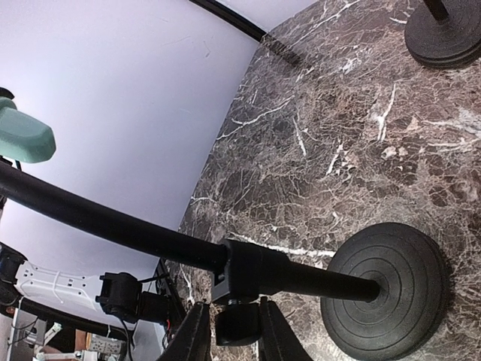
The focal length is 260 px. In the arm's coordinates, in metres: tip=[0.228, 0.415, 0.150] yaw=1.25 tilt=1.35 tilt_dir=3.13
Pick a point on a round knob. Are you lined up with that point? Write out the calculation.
Round knob: at (237, 329)
Spot straight below the gripper: (234, 311)
Gap right in the image ≈ 0.007 m
Gap up in the image ≈ -0.009 m
Image right, in the arm's axes = (cos(yaw), sin(yaw)) = (cos(1.25), sin(1.25)) = (0.315, 0.949)
Image up, in the arm's axes = (-sin(yaw), cos(yaw)) = (-0.949, 0.315)
Move = gap right × image right + gap up × image up = 0.007 × (0.315, 0.949) + (-0.009) × (-0.949, 0.315) = (0.011, 0.004) m
Goal = tip + move = (0.228, 0.415) + (0.011, 0.004) = (0.239, 0.419) m
Distance to move = √(0.011² + 0.004²) = 0.012 m
Lined up (within 0.02 m)? 0.012 < 0.02, so yes
